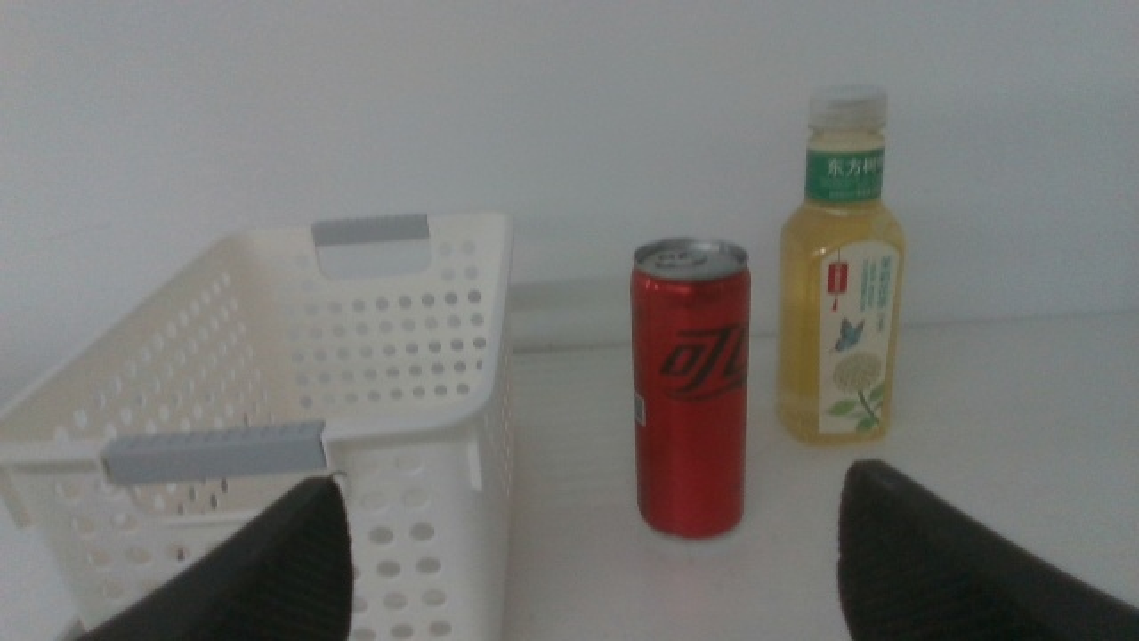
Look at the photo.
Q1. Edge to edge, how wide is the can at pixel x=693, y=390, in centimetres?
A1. The can at pixel x=693, y=390: about 5.4 centimetres.

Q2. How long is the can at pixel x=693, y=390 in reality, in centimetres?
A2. Approximately 15.6 centimetres.

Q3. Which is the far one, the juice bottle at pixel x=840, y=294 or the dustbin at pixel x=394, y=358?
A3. The more distant is the dustbin.

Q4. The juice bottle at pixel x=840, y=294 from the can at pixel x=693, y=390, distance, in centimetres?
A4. Roughly 13.3 centimetres in a straight line.

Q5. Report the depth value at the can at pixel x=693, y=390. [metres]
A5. Looks like 0.380 metres.

